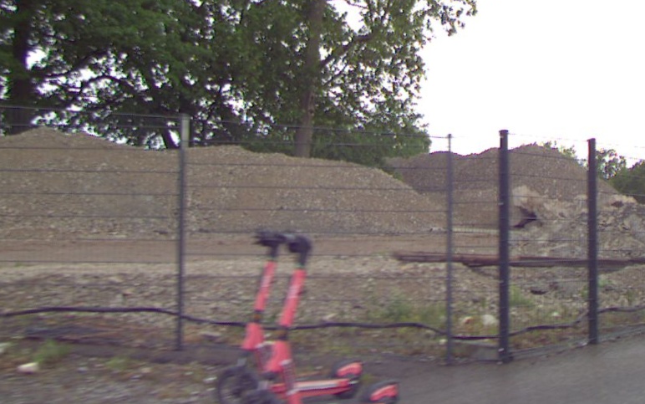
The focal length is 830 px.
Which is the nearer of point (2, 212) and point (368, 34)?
point (2, 212)

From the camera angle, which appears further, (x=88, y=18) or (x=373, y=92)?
(x=373, y=92)

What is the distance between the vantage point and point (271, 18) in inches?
1403

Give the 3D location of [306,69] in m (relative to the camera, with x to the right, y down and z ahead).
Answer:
(-0.65, -5.53, 36.05)

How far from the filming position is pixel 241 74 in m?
33.9

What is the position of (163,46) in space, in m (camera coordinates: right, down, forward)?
(-5.96, -5.68, 31.80)

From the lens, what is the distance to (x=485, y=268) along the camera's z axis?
12196 millimetres

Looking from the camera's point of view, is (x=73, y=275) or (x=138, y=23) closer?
(x=73, y=275)

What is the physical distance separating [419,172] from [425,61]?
11847mm

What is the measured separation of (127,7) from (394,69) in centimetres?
1371

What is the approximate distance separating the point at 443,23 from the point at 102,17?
13167 mm

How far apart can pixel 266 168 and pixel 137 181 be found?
4631 mm

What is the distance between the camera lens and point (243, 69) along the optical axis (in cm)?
3640

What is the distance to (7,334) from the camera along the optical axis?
304 inches

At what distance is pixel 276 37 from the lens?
3611cm

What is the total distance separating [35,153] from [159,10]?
8879 mm

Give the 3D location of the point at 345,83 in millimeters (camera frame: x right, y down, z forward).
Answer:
(1058, -5105, 37051)

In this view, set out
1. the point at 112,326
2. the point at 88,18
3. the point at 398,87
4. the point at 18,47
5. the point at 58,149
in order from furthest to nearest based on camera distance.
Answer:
the point at 398,87 > the point at 18,47 > the point at 88,18 > the point at 58,149 > the point at 112,326

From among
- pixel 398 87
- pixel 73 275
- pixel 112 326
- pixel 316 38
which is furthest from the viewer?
pixel 398 87

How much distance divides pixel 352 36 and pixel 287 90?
669cm

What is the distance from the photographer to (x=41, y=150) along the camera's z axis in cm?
2378

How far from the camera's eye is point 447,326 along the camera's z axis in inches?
361

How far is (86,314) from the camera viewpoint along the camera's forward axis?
8863mm
